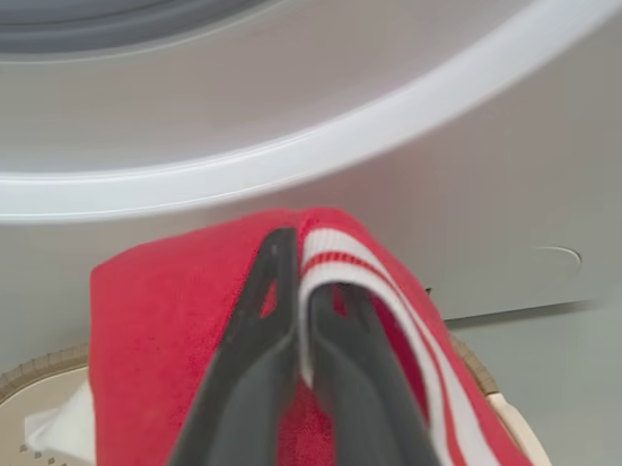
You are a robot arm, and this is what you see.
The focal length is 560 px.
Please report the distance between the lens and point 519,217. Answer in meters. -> About 0.307 meters.
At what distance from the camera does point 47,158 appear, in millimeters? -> About 232 millimeters.
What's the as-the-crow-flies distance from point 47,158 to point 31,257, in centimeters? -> About 5.9 centimeters.
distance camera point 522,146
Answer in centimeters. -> About 24.5 centimeters.
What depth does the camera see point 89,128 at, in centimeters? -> About 22.2 centimeters.
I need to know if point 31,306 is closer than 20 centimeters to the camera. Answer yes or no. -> No.
